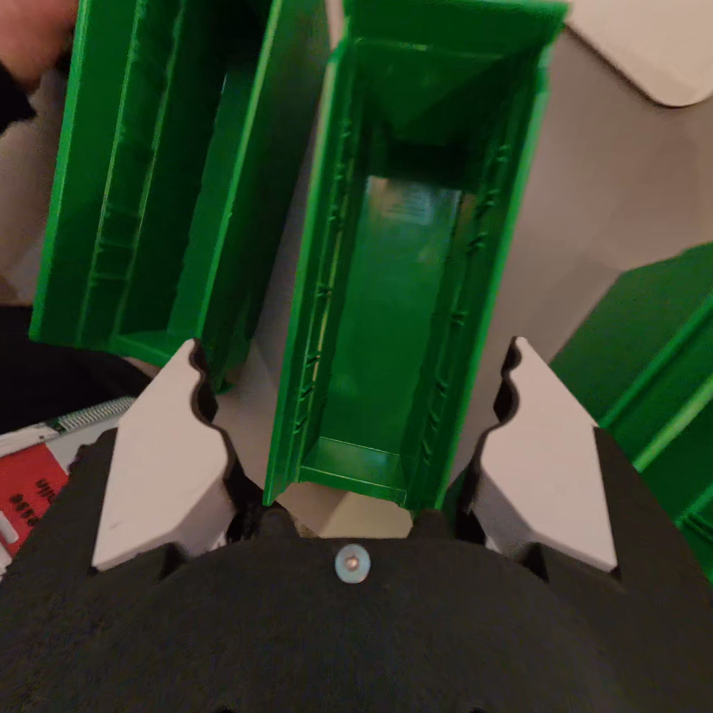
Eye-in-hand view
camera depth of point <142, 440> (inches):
3.0
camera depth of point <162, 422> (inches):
3.2
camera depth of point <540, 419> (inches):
3.3
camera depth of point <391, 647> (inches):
1.6
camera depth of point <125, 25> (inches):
6.7
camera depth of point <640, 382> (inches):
5.8
